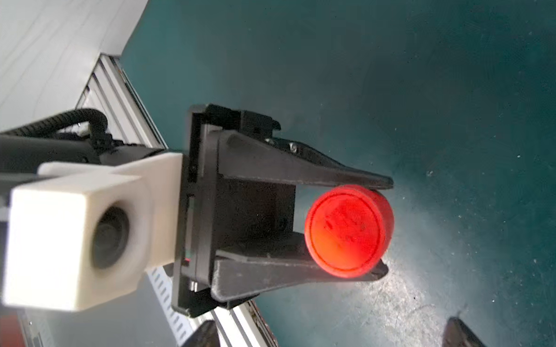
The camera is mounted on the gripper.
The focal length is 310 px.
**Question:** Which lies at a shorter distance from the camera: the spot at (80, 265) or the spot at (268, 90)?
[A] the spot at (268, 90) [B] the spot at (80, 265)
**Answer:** B

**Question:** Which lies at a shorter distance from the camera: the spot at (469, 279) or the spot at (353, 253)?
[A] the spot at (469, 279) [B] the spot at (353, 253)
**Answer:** B

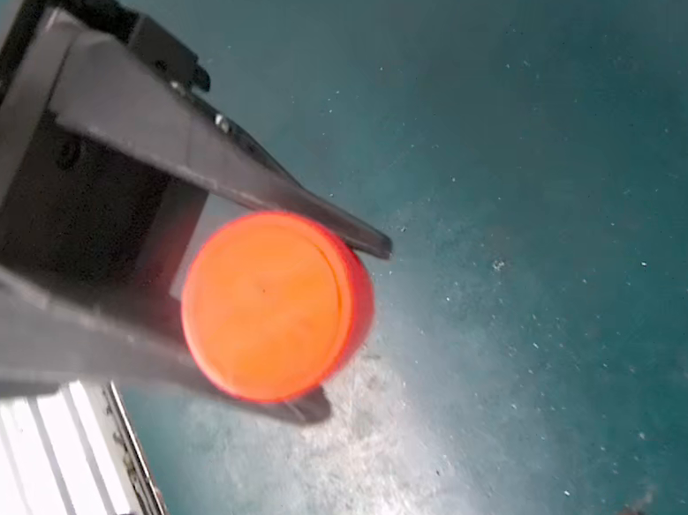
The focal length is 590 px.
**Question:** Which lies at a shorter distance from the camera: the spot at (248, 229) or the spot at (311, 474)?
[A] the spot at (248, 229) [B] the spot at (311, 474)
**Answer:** A

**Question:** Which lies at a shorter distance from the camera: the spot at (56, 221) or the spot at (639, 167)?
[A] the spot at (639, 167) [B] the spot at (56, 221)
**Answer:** B

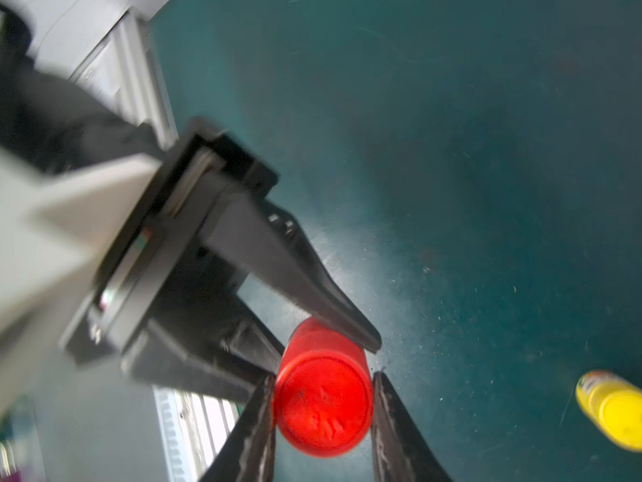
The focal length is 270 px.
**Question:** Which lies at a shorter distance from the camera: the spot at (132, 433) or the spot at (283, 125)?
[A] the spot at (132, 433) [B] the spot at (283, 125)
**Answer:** B

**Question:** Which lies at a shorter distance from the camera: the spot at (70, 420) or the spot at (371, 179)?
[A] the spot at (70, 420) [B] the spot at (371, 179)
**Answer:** B

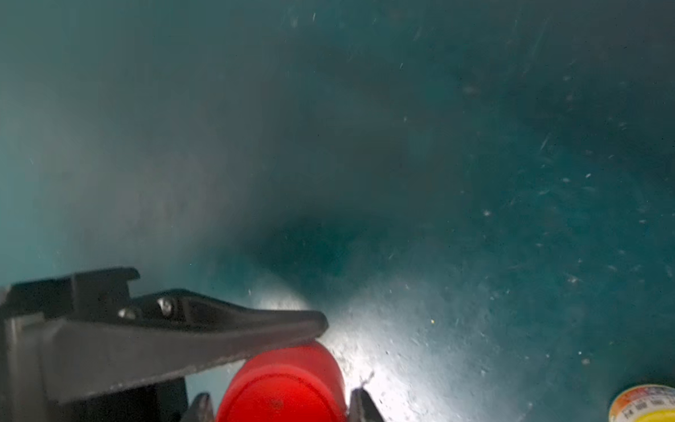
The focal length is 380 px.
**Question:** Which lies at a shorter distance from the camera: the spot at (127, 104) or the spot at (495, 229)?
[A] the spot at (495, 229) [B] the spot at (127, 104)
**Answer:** A

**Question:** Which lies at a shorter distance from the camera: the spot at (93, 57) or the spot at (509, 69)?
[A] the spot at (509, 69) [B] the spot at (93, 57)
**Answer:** A

